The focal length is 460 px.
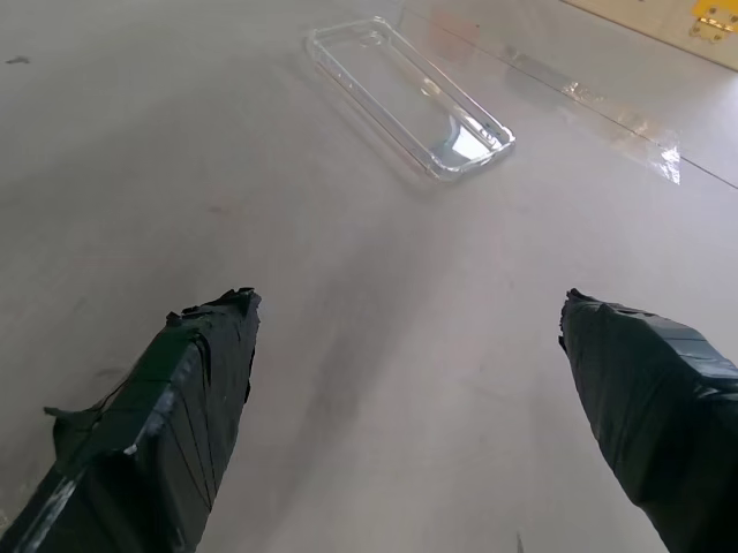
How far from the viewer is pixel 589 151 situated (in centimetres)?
24.6

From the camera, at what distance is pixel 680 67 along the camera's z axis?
333 mm

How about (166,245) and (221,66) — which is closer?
(166,245)

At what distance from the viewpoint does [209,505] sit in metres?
0.073

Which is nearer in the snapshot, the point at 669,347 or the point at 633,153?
the point at 669,347

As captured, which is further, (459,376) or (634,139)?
(634,139)

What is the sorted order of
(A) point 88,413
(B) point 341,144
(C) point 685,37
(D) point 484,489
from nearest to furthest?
(A) point 88,413 → (D) point 484,489 → (B) point 341,144 → (C) point 685,37

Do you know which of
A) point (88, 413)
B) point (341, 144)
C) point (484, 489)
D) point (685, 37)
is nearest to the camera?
point (88, 413)

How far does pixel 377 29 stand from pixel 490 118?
89mm

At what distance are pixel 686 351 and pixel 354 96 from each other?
7.78 inches

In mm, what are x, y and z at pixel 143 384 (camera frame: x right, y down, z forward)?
(-30, 15, 62)

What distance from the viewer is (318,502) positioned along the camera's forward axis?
0.409ft

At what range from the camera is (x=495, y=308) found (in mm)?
174

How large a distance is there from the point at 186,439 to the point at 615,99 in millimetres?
318

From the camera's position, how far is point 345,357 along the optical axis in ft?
0.494

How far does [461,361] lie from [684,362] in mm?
96

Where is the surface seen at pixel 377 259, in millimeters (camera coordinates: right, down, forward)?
(6, -6, 177)

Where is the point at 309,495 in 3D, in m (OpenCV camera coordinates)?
(-0.015, 0.061, 0.125)

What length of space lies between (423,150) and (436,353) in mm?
104

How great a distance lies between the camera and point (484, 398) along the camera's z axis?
150mm

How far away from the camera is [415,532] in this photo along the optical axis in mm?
124

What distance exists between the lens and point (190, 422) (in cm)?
6.5

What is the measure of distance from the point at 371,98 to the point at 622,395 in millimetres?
193
